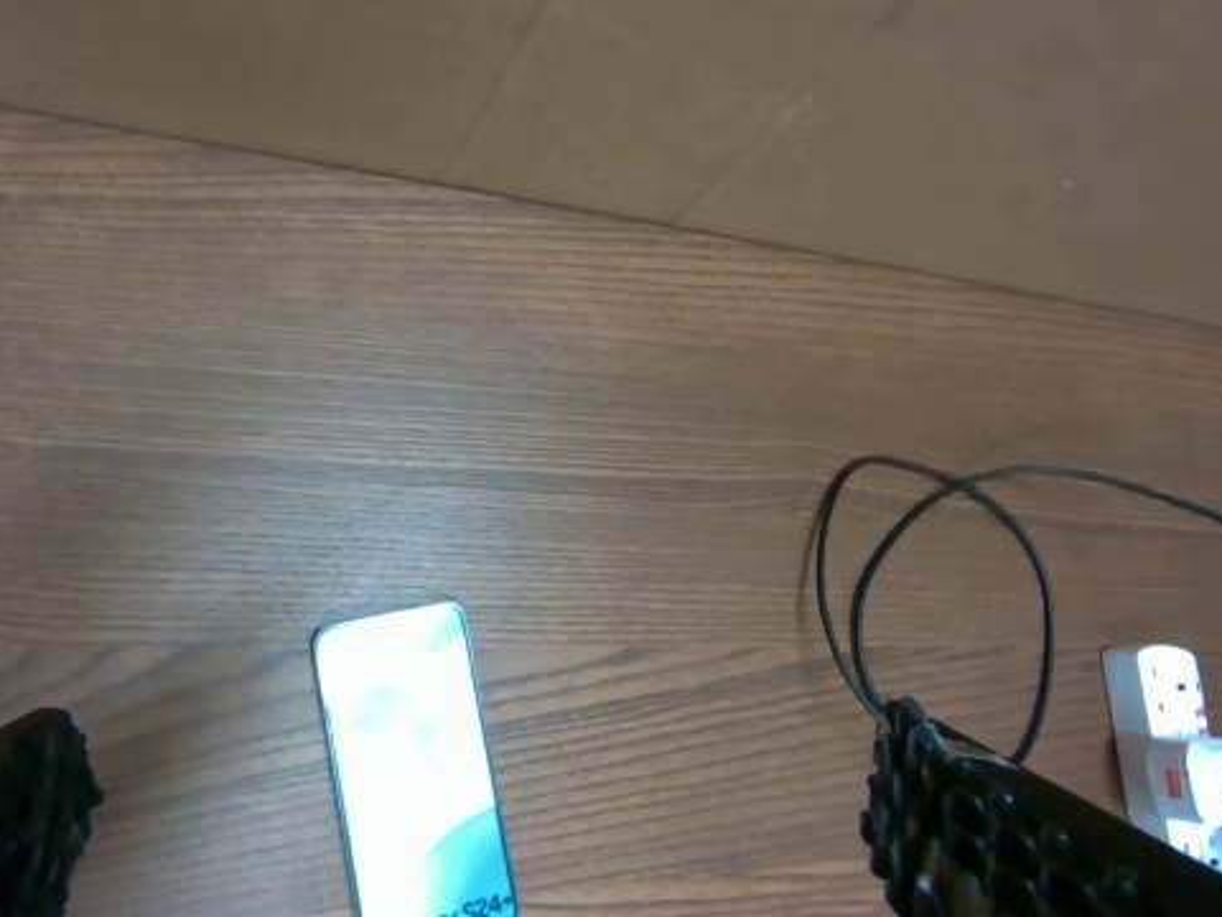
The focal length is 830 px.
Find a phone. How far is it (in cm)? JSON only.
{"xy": [426, 844], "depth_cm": 38.9}
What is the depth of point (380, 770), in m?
0.39
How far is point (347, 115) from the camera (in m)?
0.41
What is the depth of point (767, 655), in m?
0.48
